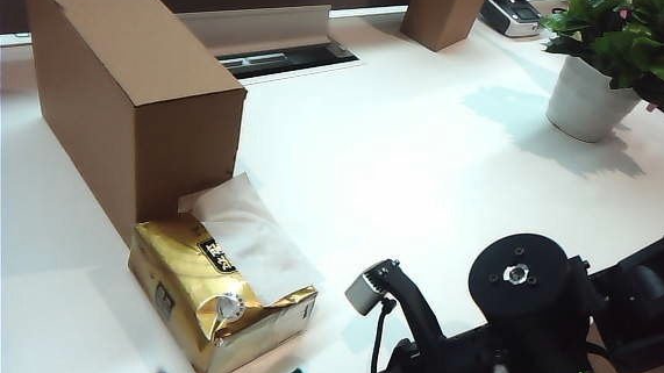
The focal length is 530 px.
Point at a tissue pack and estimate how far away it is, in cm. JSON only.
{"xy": [205, 301], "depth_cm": 40.7}
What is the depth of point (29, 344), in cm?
39.9
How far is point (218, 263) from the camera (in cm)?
42.9
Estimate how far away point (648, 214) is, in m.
0.85
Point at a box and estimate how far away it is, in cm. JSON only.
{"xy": [143, 109], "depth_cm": 38.4}
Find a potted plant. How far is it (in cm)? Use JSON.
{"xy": [636, 45], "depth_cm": 81.1}
